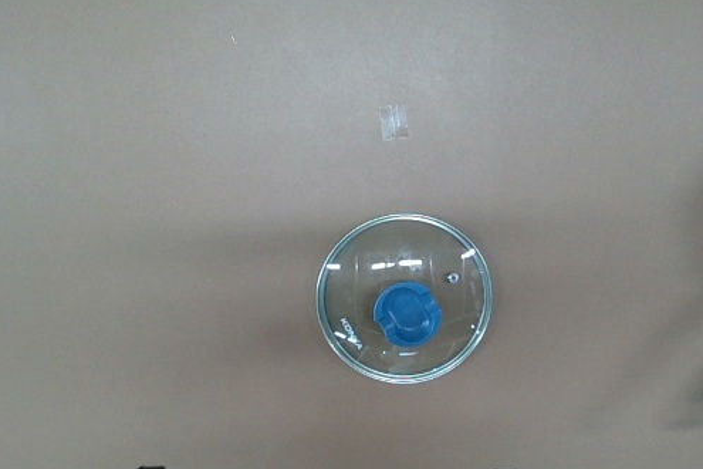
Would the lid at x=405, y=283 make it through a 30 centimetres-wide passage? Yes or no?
Yes
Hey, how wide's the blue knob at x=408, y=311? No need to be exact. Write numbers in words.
Five centimetres
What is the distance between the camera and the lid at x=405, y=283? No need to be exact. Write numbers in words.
Fifty-four centimetres
